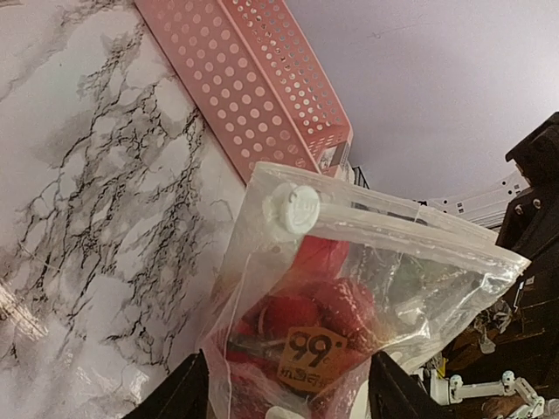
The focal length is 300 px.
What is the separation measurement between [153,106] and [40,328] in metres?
0.189

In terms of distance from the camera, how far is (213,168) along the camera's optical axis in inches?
10.63

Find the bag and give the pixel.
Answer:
[349,288]

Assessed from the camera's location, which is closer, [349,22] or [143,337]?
[143,337]

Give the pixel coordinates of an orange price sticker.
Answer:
[313, 354]

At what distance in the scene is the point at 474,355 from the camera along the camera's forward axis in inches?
112.05

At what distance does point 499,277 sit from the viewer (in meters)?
0.109

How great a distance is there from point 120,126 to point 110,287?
117 mm

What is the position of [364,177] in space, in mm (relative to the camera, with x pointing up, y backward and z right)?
(96, -727, 202)

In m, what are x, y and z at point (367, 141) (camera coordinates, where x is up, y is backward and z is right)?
(0.174, -0.667, 0.194)

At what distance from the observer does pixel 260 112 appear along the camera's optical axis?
9.76 inches

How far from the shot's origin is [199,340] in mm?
201

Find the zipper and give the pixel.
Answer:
[411, 220]

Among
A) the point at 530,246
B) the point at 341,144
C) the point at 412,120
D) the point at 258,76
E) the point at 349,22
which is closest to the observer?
the point at 530,246

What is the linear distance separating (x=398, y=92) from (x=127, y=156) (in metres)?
0.575

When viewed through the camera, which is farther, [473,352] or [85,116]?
[473,352]

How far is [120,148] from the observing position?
187mm

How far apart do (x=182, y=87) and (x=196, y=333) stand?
8.72 inches

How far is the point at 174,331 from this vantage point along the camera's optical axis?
0.612ft

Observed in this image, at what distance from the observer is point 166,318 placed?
7.28 inches
